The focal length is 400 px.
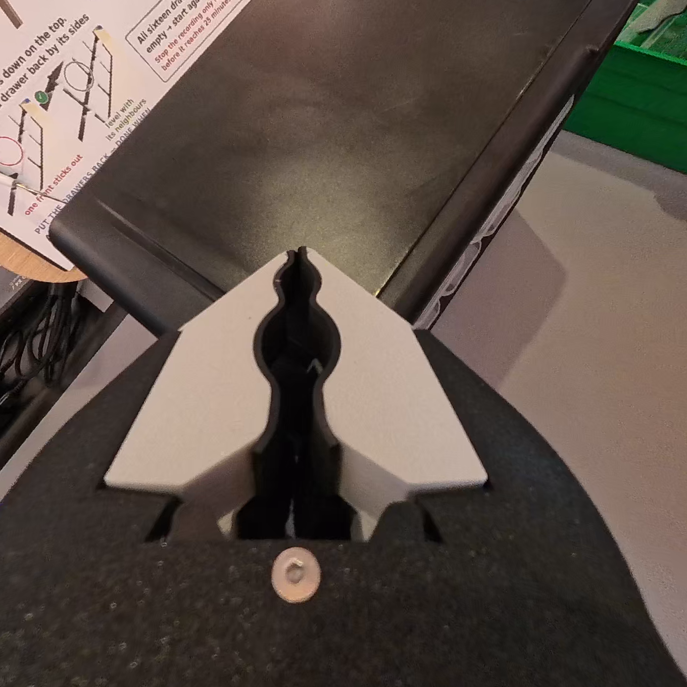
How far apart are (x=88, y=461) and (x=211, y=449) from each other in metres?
0.020

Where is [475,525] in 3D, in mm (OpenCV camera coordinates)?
(19, 26, 65)

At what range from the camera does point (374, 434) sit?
7.5cm

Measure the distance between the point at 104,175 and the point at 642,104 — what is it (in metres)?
0.398

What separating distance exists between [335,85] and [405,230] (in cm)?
7.9

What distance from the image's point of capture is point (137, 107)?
0.786 feet

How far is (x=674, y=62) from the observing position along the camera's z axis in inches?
11.01

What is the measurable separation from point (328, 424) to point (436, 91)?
0.505 feet

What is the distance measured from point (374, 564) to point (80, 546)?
4.1 centimetres

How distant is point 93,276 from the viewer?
0.535 feet

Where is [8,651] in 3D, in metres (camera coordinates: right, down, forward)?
(-0.037, 0.033, 0.044)

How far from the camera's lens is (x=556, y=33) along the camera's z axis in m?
0.161

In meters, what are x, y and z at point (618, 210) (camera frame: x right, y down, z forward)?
(0.239, -0.120, 0.368)

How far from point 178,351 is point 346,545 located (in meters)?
0.055

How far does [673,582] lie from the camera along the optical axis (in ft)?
1.026

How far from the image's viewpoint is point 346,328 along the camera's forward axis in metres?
0.099

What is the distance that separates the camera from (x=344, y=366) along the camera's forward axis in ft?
0.290

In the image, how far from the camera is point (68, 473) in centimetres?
6.4
